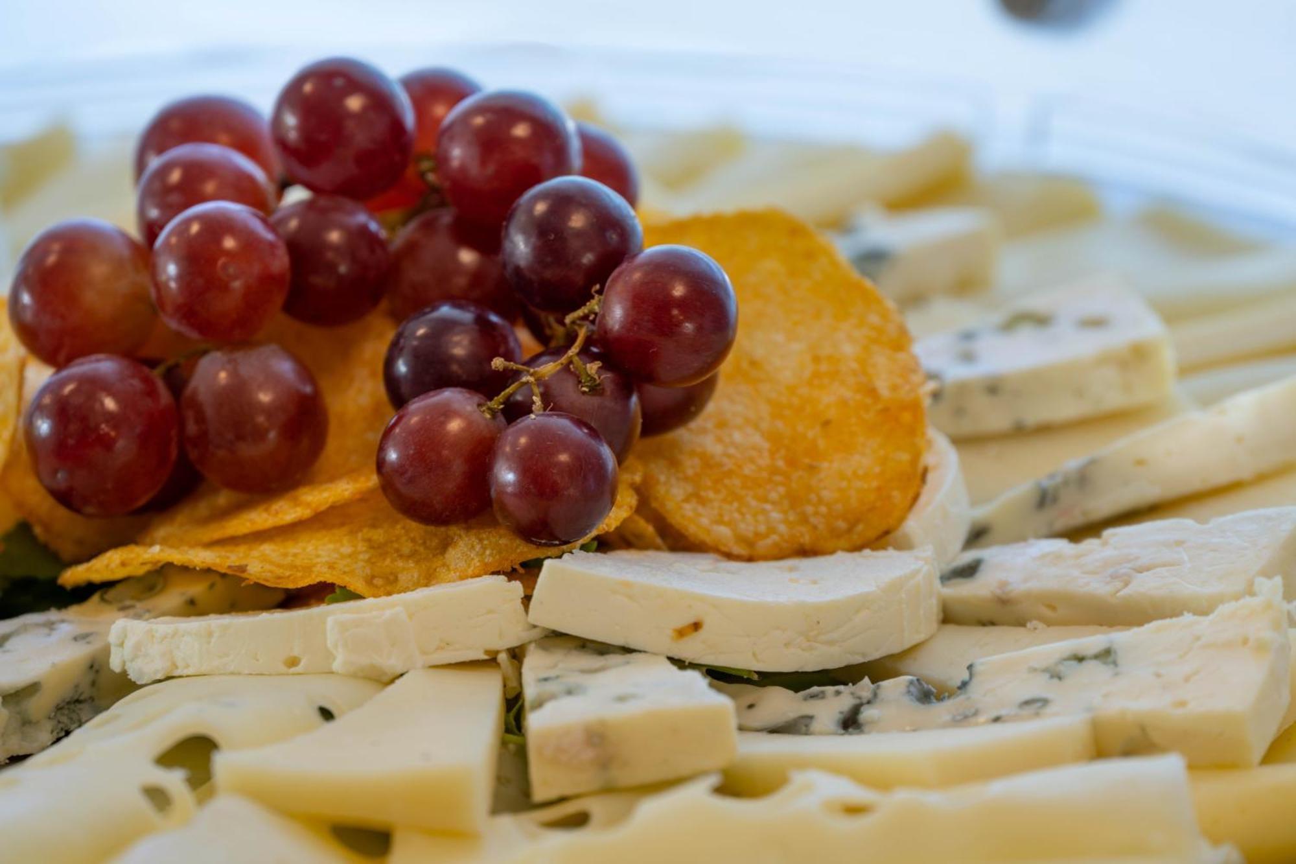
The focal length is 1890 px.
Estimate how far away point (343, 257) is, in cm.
29.0
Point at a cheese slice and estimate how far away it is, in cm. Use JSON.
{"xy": [330, 634], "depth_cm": 25.8}
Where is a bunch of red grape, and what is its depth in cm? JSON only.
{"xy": [335, 266], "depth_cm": 29.0}
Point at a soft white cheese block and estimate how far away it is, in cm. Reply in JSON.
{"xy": [1094, 678], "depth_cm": 25.6}
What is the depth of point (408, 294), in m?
0.298
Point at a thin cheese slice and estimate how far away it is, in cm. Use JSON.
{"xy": [744, 607], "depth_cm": 25.9}
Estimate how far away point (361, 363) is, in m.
0.301
